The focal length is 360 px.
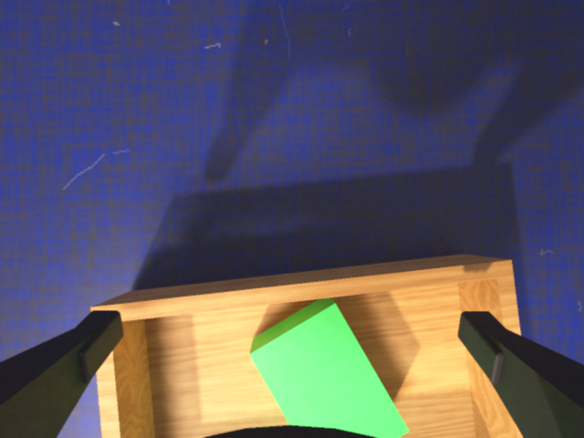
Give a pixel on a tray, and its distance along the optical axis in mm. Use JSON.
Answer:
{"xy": [392, 328], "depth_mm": 163}

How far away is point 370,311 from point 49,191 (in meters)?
0.156

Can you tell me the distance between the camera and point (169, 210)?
16.4cm

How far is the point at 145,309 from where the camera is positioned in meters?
0.129

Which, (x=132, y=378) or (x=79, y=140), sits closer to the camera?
(x=132, y=378)

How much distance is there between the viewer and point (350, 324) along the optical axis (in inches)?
6.40

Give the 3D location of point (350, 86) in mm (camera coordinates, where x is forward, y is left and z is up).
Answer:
(169, -28, 63)

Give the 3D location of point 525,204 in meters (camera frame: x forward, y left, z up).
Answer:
(0.171, -0.111, 0.007)

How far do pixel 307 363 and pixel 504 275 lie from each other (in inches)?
3.22

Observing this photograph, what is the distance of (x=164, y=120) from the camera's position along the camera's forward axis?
0.165m

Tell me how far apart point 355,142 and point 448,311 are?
89 millimetres

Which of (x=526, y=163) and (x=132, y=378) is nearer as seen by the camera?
(x=132, y=378)

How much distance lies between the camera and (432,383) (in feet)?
0.535

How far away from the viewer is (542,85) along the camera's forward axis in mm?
173

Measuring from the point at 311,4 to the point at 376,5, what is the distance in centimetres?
3.1

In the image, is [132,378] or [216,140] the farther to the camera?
[216,140]

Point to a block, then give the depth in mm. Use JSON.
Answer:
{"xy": [324, 374], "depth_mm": 140}

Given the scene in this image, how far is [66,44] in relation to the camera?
16.5cm

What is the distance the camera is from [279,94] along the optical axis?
16.8 cm
